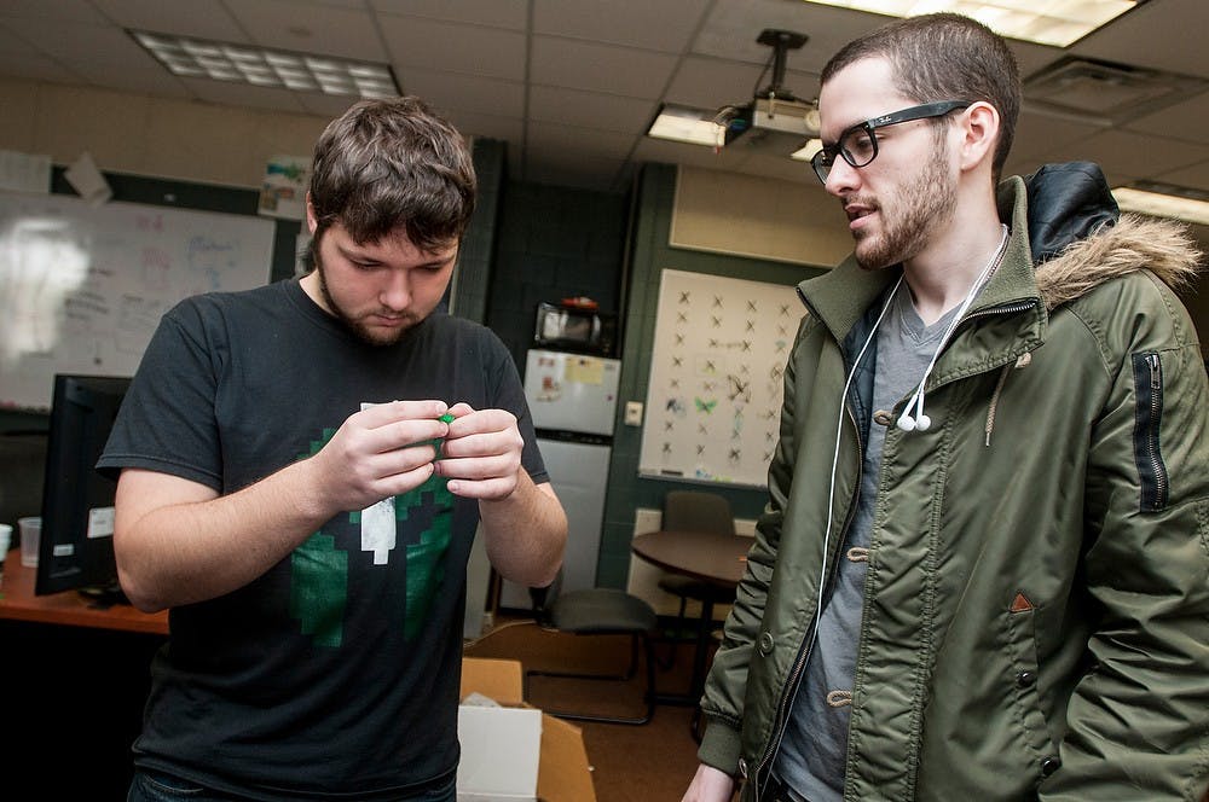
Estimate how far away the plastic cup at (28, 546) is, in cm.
222.5
